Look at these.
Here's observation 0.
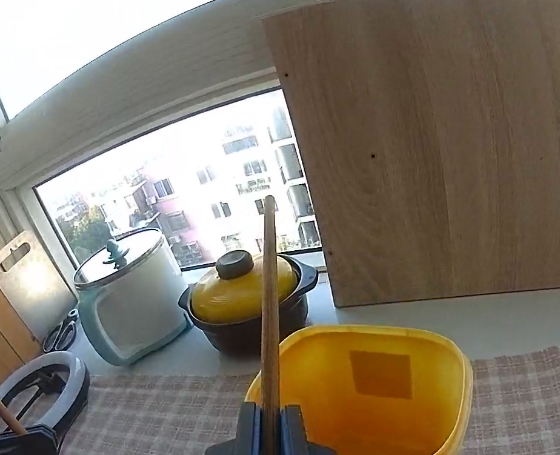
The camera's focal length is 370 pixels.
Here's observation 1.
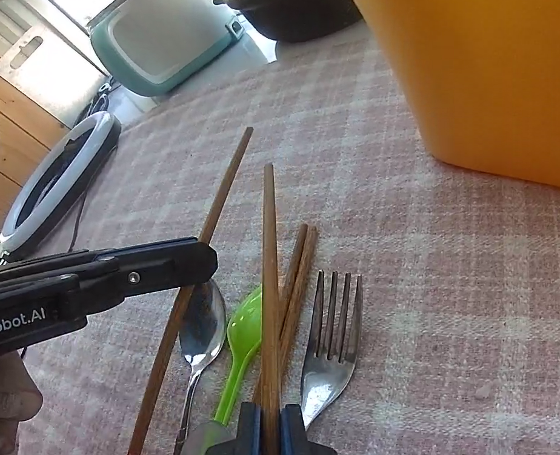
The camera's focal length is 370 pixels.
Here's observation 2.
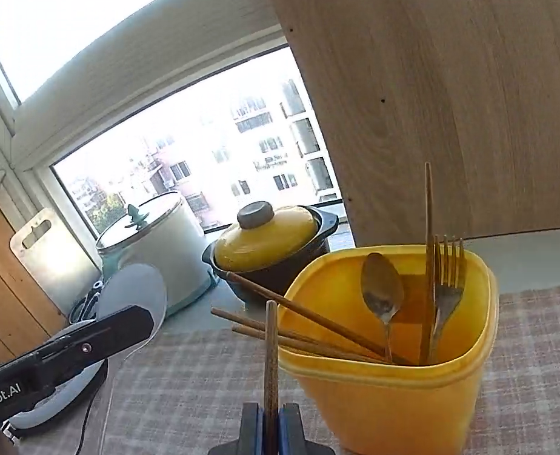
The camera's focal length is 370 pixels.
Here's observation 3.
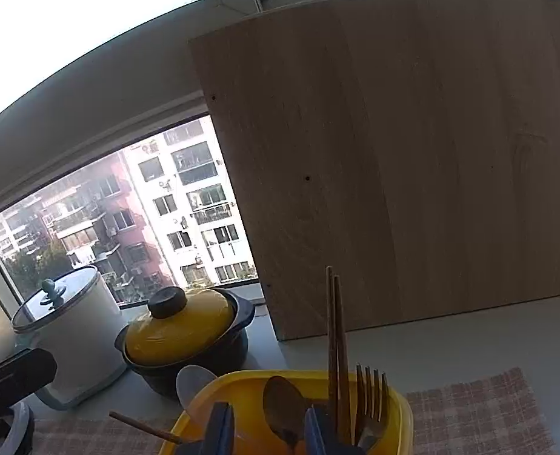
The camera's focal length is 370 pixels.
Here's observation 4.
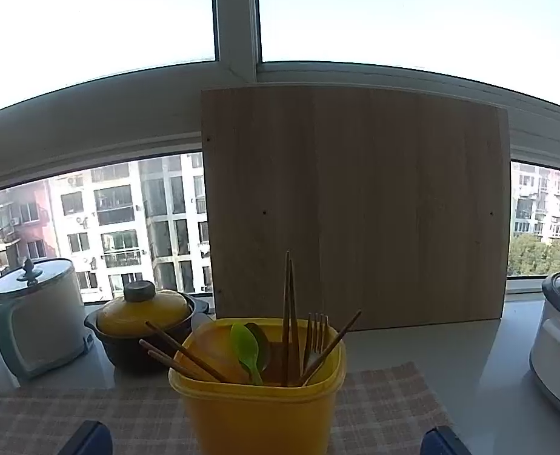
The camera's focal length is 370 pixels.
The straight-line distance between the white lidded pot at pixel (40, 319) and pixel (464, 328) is 0.731 meters.
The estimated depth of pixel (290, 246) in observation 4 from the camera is 0.595 meters.
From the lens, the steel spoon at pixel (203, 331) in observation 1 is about 0.190 meters away.
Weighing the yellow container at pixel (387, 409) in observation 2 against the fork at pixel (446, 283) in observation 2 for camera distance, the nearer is the yellow container.
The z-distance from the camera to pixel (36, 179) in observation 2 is 0.711 meters.
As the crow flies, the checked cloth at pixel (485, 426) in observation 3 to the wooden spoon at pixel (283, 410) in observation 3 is 0.211 meters.
